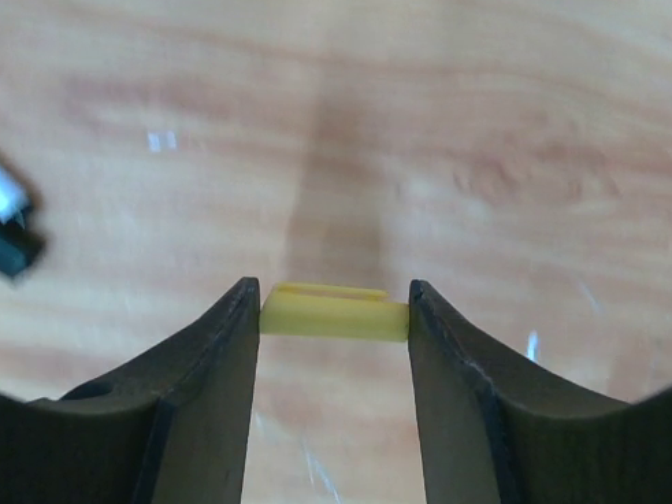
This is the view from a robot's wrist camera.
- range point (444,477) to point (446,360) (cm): 2.4
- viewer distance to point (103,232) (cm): 17.8
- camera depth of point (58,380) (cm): 19.0
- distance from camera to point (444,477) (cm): 10.4
